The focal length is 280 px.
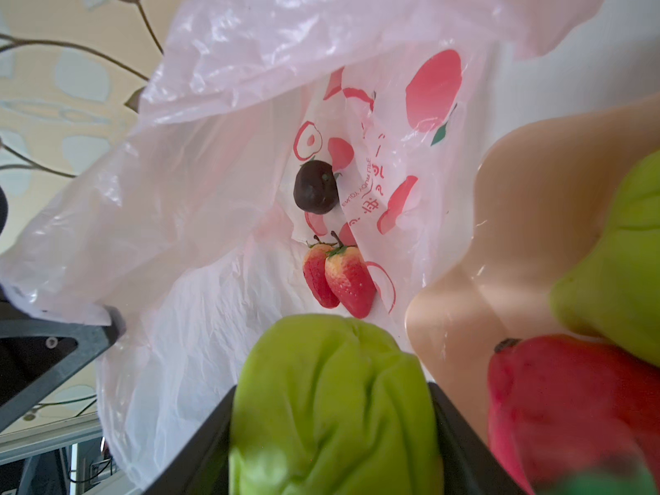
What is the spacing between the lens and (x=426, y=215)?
0.757 ft

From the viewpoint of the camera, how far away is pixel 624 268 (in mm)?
83

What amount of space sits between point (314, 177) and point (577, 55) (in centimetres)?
24.4

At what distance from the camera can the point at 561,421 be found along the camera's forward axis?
0.270 feet

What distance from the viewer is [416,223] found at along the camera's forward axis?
23.6 cm

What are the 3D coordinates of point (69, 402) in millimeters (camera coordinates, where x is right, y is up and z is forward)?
(-508, -281, 555)

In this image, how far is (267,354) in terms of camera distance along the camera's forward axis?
0.080m

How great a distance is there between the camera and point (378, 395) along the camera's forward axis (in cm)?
7.3

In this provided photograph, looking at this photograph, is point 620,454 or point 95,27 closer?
point 620,454

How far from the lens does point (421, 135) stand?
238 millimetres

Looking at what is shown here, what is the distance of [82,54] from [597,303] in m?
0.592

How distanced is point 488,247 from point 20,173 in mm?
596

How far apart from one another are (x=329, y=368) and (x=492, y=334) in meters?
0.120

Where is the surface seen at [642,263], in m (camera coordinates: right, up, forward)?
(0.090, -0.004, 0.078)

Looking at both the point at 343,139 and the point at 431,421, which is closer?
the point at 431,421

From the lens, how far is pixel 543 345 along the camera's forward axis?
10.4cm

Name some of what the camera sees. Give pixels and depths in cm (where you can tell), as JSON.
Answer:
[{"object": "peach-pink scalloped bowl", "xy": [531, 240]}, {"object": "green pear", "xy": [333, 427], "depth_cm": 6.9}, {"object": "dark purple ball", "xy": [316, 186], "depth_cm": 33.4}]

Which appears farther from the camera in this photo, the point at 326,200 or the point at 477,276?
the point at 326,200
